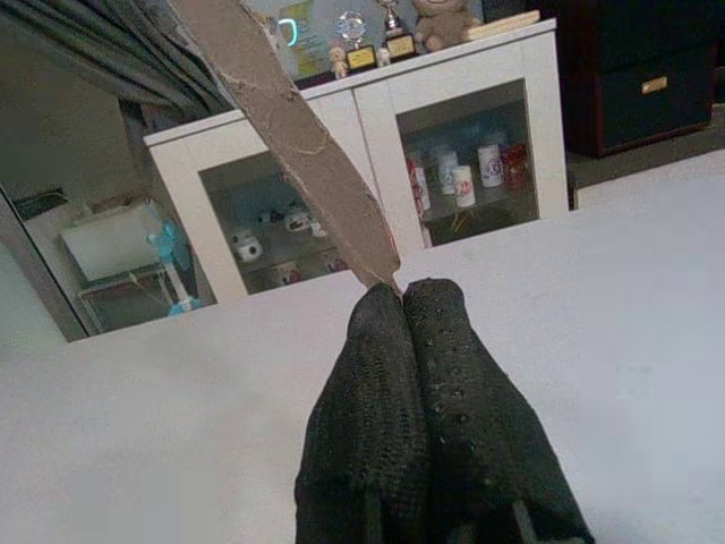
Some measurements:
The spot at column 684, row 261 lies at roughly 359 millimetres from the camera.
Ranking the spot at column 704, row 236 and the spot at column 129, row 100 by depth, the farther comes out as the spot at column 129, row 100.
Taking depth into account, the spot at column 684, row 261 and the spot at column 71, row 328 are 1313 millimetres apart.
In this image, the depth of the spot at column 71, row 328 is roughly 1186 millimetres.
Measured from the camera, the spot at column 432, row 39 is 962 millimetres away.
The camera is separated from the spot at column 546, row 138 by 843 millimetres.
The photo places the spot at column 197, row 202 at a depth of 822 millimetres.
